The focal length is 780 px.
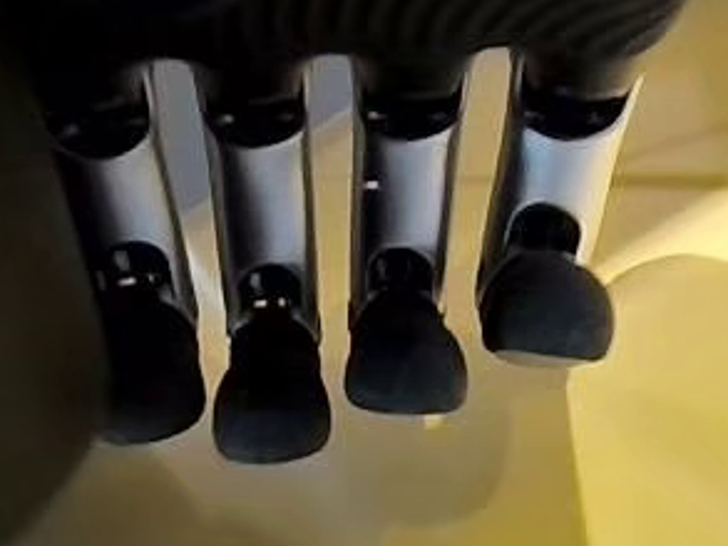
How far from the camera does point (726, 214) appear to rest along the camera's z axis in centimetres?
20.4

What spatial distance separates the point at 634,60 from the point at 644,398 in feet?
0.329

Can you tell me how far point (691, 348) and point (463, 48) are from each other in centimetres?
12.1

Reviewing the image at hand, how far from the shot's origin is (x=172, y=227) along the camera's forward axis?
108 mm

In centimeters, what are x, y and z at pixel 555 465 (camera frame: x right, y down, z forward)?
(4.1, 4.1, 16.6)

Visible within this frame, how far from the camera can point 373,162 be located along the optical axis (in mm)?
118

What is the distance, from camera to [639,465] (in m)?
0.160

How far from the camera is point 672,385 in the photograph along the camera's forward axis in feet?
0.562

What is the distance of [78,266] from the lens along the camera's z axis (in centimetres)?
8.1

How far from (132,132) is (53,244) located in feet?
0.080

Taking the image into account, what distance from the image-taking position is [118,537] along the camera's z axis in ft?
0.645

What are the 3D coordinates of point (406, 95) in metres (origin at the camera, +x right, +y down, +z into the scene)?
(0.005, -0.022, 0.109)

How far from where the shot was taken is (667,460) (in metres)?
0.159

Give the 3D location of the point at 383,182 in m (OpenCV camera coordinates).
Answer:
(0.003, -0.013, 0.118)

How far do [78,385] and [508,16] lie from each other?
5.5 centimetres

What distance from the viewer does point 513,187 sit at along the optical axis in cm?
11.4

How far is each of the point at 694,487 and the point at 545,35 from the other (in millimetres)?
107

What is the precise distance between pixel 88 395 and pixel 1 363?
0.014m
